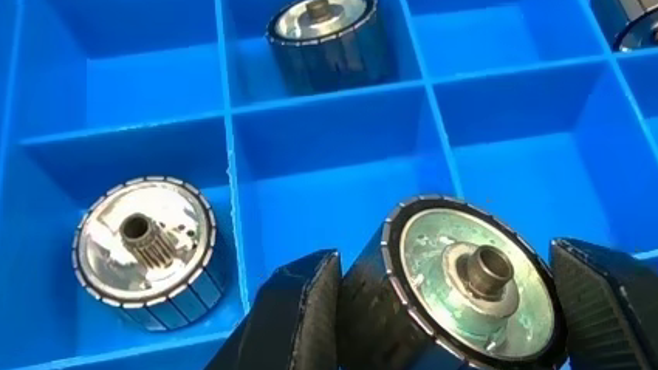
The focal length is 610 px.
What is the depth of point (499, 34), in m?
0.20
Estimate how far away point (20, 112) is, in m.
0.14
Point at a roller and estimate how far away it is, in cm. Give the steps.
Position in the image: (147, 250)
Edges: (138, 179), (153, 330)
Size in pixels = √((153 − 138)² + (330 − 179)²) = 152 px
Real size ≈ 3.6 cm
Distance from the camera = focal length × real size / size in pixels = 610 × 3.6 / 152 = 14.4 cm
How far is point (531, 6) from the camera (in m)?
0.20
